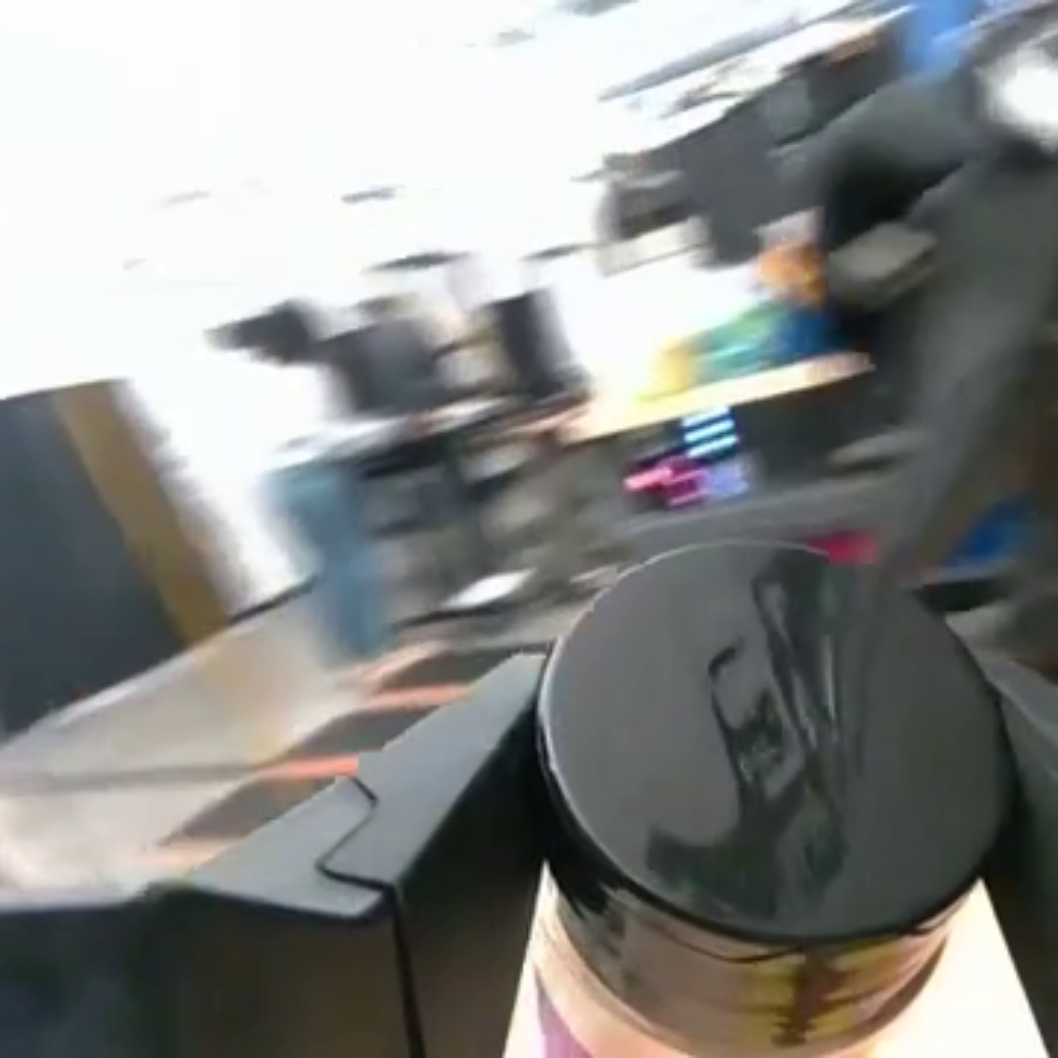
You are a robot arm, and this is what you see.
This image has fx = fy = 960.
Operator: What's the grasp width for the dark lid?
(1) 10 millimeters
(2) 5 millimeters
(3) 43 millimeters
(4) 21 millimeters
Robot: (3) 43 millimeters
